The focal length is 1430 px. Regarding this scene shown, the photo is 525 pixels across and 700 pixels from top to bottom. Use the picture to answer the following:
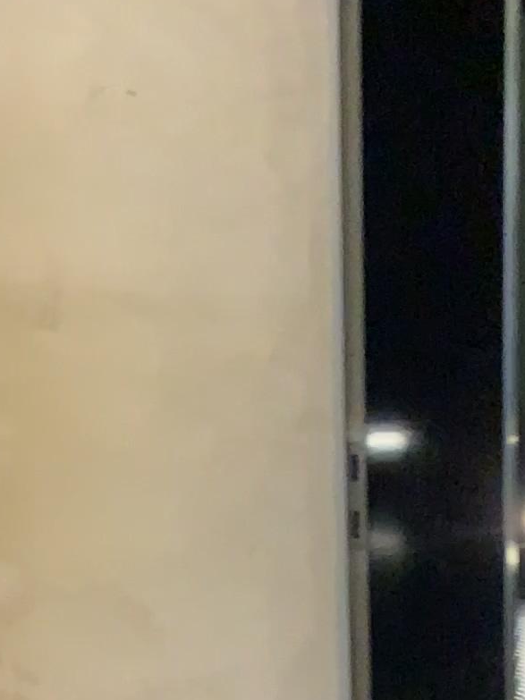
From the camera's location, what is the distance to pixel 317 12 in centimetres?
232

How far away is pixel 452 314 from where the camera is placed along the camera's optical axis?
2.50 m

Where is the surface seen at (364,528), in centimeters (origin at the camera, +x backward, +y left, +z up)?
(-245, -17, -31)

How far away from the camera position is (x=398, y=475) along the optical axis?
97.7 inches

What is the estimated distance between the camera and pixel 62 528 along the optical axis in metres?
2.32

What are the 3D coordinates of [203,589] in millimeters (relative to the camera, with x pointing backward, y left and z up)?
(-2374, 98, -402)

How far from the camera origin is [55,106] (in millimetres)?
2241

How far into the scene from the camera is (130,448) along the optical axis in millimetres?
2325

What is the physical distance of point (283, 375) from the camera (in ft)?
7.77

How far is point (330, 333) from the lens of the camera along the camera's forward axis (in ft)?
7.80

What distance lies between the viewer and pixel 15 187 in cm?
224
